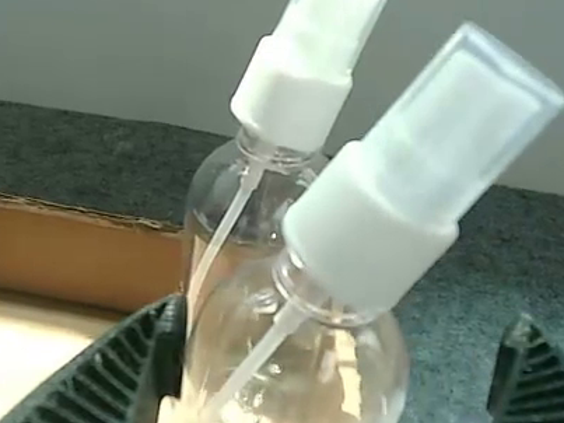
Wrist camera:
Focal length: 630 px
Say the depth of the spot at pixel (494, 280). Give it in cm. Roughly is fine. 28 centimeters
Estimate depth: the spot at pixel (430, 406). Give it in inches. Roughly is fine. 9 inches
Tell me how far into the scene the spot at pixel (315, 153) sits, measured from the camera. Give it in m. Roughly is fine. 0.14 meters
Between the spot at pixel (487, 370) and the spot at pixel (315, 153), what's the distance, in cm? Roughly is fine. 14 centimeters
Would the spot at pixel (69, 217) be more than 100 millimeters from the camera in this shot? yes
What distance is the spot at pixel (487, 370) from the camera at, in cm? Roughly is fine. 24 centimeters
